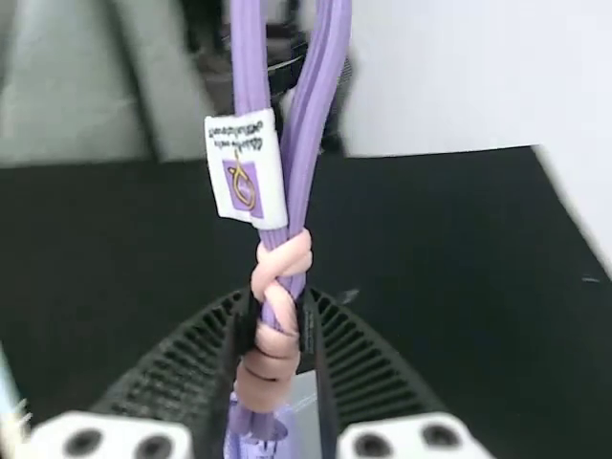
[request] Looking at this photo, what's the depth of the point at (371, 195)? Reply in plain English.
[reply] The point at (371, 195) lies at roughly 46 centimetres from the camera.
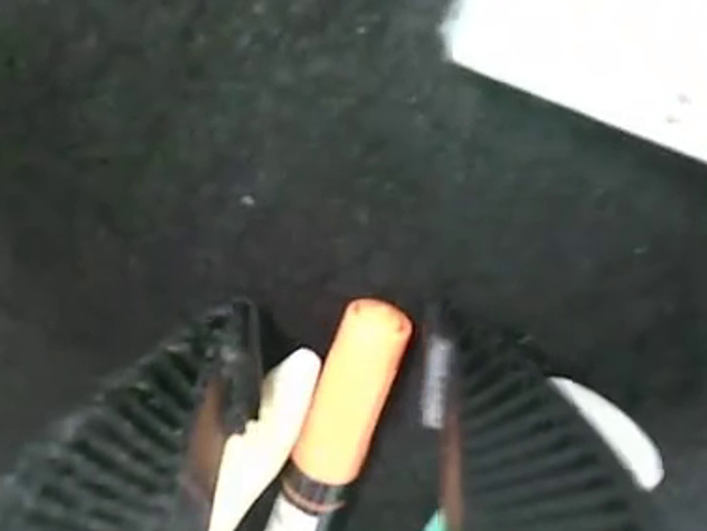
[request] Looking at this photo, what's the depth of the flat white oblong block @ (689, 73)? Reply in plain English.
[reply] The flat white oblong block @ (689, 73) lies at roughly 10 centimetres from the camera.
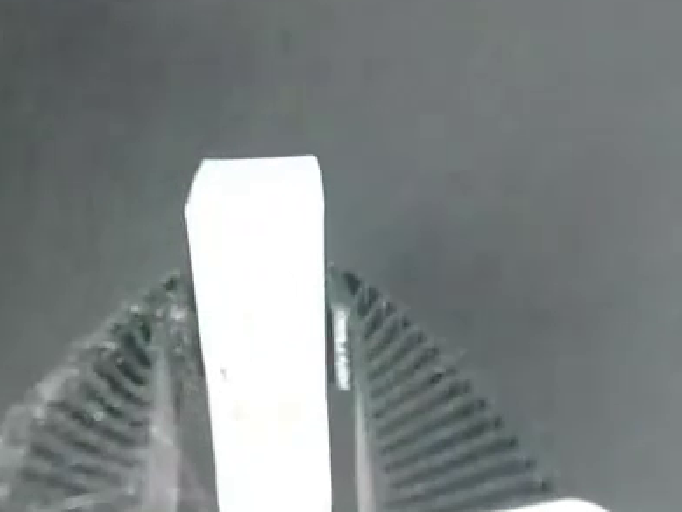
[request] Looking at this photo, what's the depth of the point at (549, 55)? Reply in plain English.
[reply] The point at (549, 55) lies at roughly 27 centimetres from the camera.
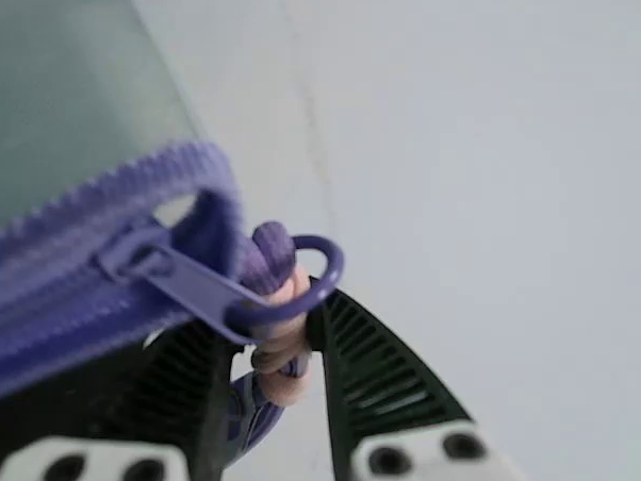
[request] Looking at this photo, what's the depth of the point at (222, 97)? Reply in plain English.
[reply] The point at (222, 97) lies at roughly 53 centimetres from the camera.
